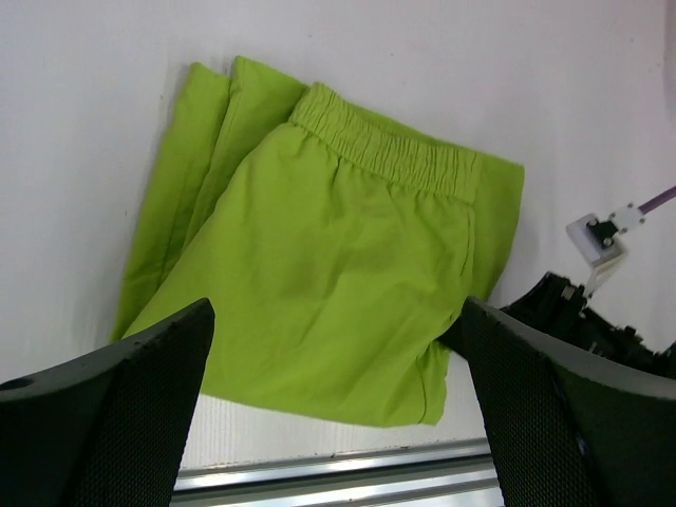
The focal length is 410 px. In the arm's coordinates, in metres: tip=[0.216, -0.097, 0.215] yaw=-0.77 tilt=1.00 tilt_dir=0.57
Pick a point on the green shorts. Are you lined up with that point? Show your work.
Green shorts: at (338, 275)
Spot straight below the gripper: (266, 294)
Offset right in the image ≈ 0.057 m
Offset up in the image ≈ 0.014 m
Image right, in the arm's axes = (cos(yaw), sin(yaw)) = (cos(-0.77), sin(-0.77)) = (0.718, -0.696)
Image up, in the arm's axes = (-sin(yaw), cos(yaw)) = (0.696, 0.718)
Move = offset right × image right + offset up × image up = 0.057 × (0.718, -0.696) + 0.014 × (0.696, 0.718) = (0.051, -0.030) m
Goal = tip + move = (0.216, -0.097) + (0.051, -0.030) = (0.267, -0.127) m
Distance to move = √(0.051² + (-0.030)²) = 0.059 m
Lined up (within 0.02 m)? 0.059 ≥ 0.02, so no
